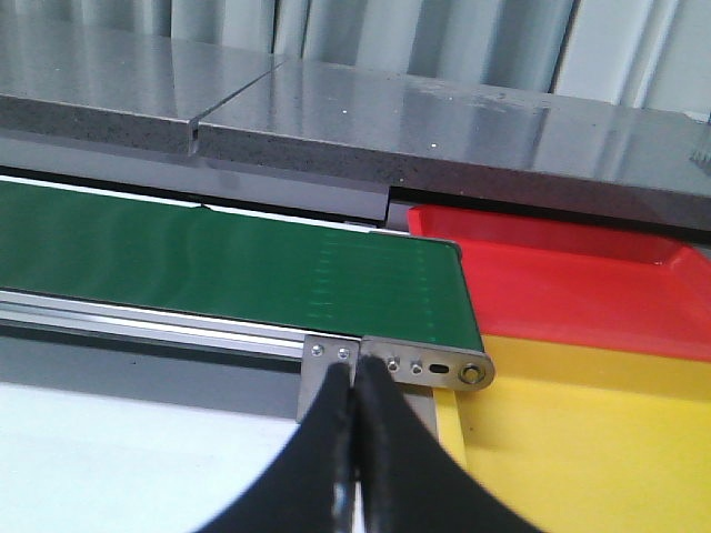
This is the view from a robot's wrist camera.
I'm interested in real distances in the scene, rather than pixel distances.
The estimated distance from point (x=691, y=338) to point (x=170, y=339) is 45.7 cm.
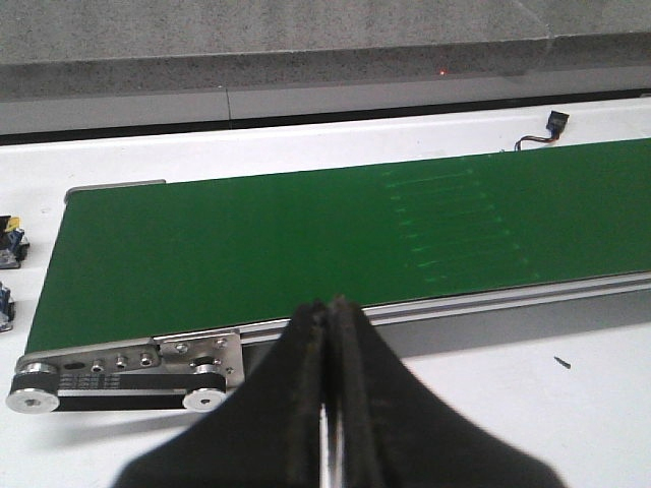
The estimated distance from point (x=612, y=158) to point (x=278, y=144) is 33.7 cm.
